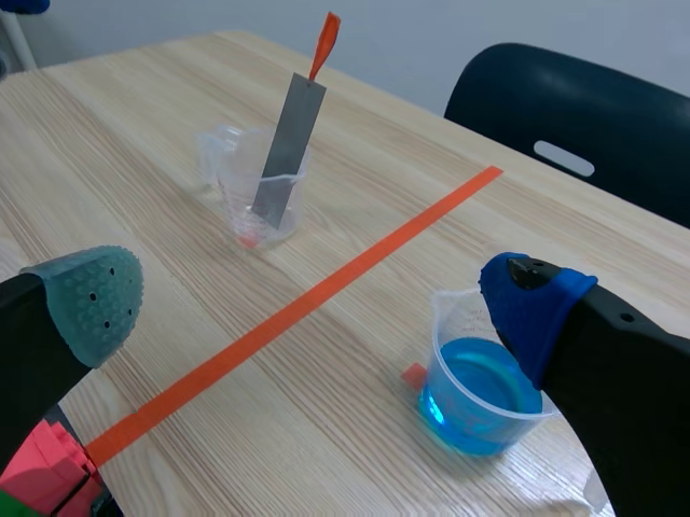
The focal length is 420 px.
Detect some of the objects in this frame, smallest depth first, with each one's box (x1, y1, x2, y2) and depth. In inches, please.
clear plastic cup: [419, 290, 557, 456]; 9.3 in
orange tape strip: [86, 167, 501, 466]; 11.4 in
gray metal strip: [252, 73, 326, 228]; 15.5 in
clear plastic cup: [197, 125, 309, 248]; 16.6 in
black chair: [444, 43, 690, 227]; 25.6 in

